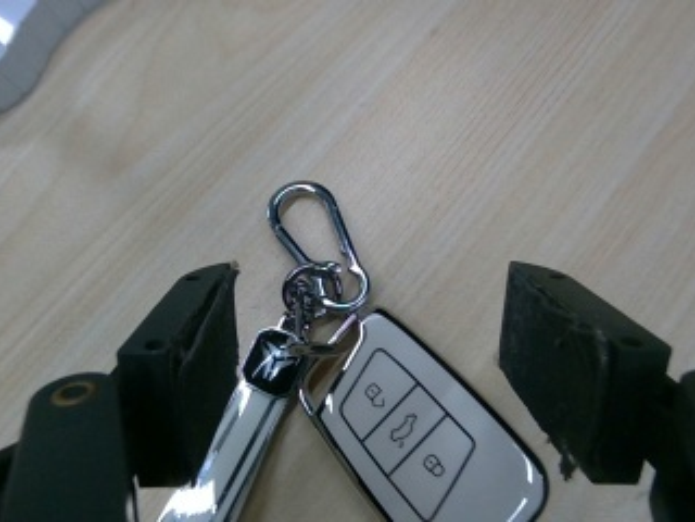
Length of the straight line joining the car key fob at (424, 433) and the carabiner clip at (313, 233), in centimeters? Leave out the unit. 6.8
From where the camera stands, is the car key fob at (424, 433) or point (85, 394) closer? point (85, 394)
how about the carabiner clip at (313, 233), is it farther than 6 centimetres from the camera
(Y/N) Y
Order point (320, 96) and point (257, 396) by distance to the camera: which is closest? point (257, 396)
In this picture, how far from the camera is point (394, 444), in centimeters? Leave out the unit. 11.9
camera distance: point (90, 307) less than point (92, 388)? (Y/N) N
